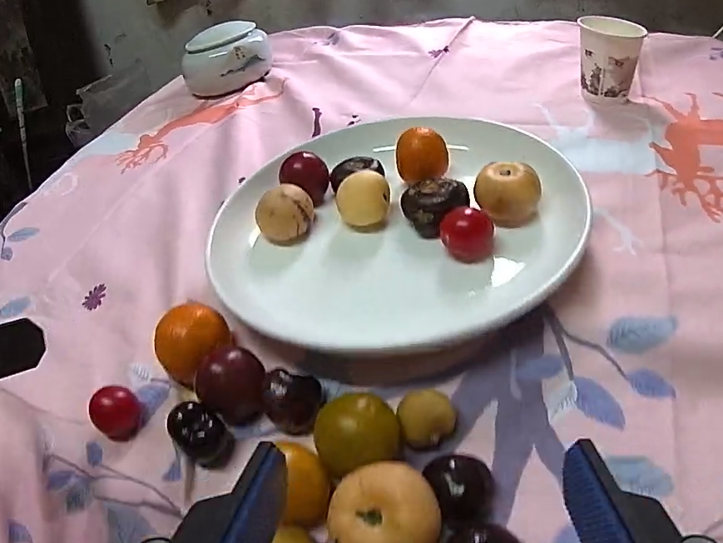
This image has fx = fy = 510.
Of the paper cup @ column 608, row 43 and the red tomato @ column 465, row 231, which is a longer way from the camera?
paper cup
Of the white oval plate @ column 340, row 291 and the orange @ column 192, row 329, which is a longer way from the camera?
white oval plate
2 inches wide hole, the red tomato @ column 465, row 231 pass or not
yes
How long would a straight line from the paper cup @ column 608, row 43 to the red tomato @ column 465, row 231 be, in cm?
28.7
